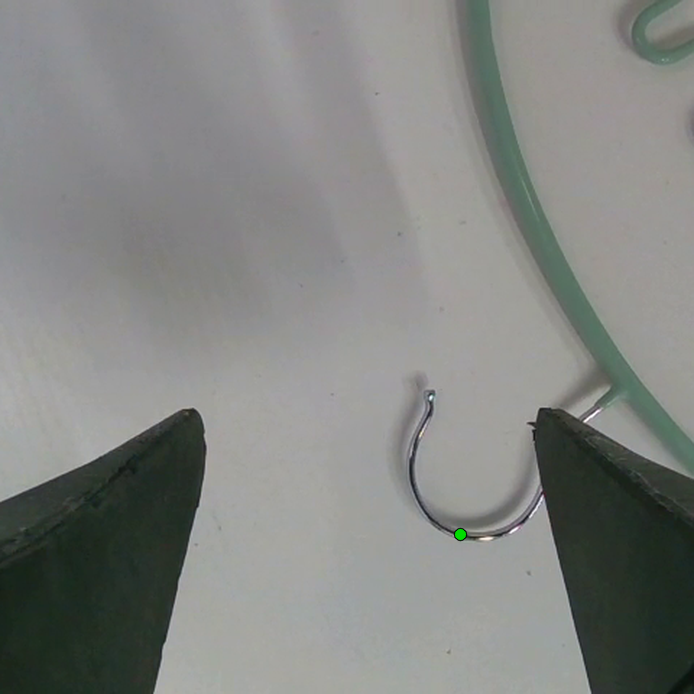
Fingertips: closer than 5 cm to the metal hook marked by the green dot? No
